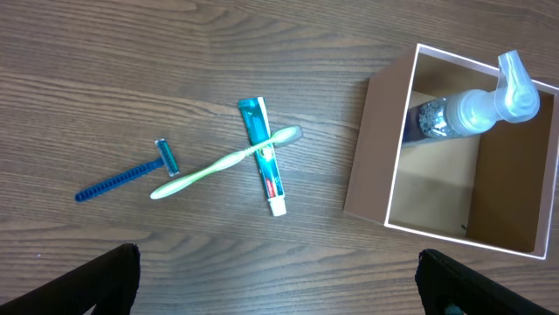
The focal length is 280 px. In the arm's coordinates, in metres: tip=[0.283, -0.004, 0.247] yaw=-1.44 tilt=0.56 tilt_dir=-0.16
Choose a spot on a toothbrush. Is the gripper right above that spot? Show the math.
Toothbrush: pixel (290, 134)
Spot straight below the gripper: (243, 201)
Error right in the image ≈ 0.055 m
Error up in the image ≈ 0.082 m
Image right, in the arm's axes = (cos(yaw), sin(yaw)) = (cos(-1.44), sin(-1.44)) = (0.130, -0.991)
Image up, in the arm's axes = (-sin(yaw), cos(yaw)) = (0.991, 0.130)
Move = error right · image right + error up · image up = 0.055 · (0.130, -0.991) + 0.082 · (0.991, 0.130) = (0.088, -0.044) m
New position = tip + move = (0.283, -0.004) + (0.088, -0.044) = (0.371, -0.048) m
Distance to move = √(0.088² + (-0.044)²) = 0.098 m
Lined up (within 0.02 m)? 0.098 ≥ 0.02, so no
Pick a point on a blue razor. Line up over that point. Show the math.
Blue razor: pixel (98, 189)
Spot straight below the gripper: (243, 201)
Error right in the image ≈ -0.161 m
Error up in the image ≈ 0.014 m
Image right, in the arm's axes = (cos(yaw), sin(yaw)) = (cos(-1.44), sin(-1.44)) = (0.130, -0.991)
Image up, in the arm's axes = (-sin(yaw), cos(yaw)) = (0.991, 0.130)
Move = error right · image right + error up · image up = -0.161 · (0.130, -0.991) + 0.014 · (0.991, 0.130) = (-0.007, 0.161) m
New position = tip + move = (0.283, -0.004) + (-0.007, 0.161) = (0.276, 0.157) m
Distance to move = √((-0.007)² + 0.161²) = 0.161 m
Lined up before the move (within 0.02 m)? 0.161 ≥ 0.02, so no
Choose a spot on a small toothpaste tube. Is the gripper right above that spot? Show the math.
Small toothpaste tube: pixel (251, 105)
Spot straight below the gripper: (243, 201)
Error right in the image ≈ 0.007 m
Error up in the image ≈ 0.118 m
Image right, in the arm's axes = (cos(yaw), sin(yaw)) = (cos(-1.44), sin(-1.44)) = (0.130, -0.991)
Image up, in the arm's axes = (-sin(yaw), cos(yaw)) = (0.991, 0.130)
Move = error right · image right + error up · image up = 0.007 · (0.130, -0.991) + 0.118 · (0.991, 0.130) = (0.118, 0.008) m
New position = tip + move = (0.283, -0.004) + (0.118, 0.008) = (0.401, 0.004) m
Distance to move = √(0.118² + 0.008²) = 0.118 m
Lined up (within 0.02 m)? 0.118 ≥ 0.02, so no
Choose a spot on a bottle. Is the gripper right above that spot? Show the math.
Bottle: pixel (458, 115)
Spot straight below the gripper: (243, 201)
Error right in the image ≈ 0.186 m
Error up in the image ≈ 0.086 m
Image right, in the arm's axes = (cos(yaw), sin(yaw)) = (cos(-1.44), sin(-1.44)) = (0.130, -0.991)
Image up, in the arm's axes = (-sin(yaw), cos(yaw)) = (0.991, 0.130)
Move = error right · image right + error up · image up = 0.186 · (0.130, -0.991) + 0.086 · (0.991, 0.130) = (0.109, -0.173) m
New position = tip + move = (0.283, -0.004) + (0.109, -0.173) = (0.392, -0.177) m
Distance to move = √(0.109² + (-0.173)²) = 0.204 m
Lined up (within 0.02 m)? 0.204 ≥ 0.02, so no
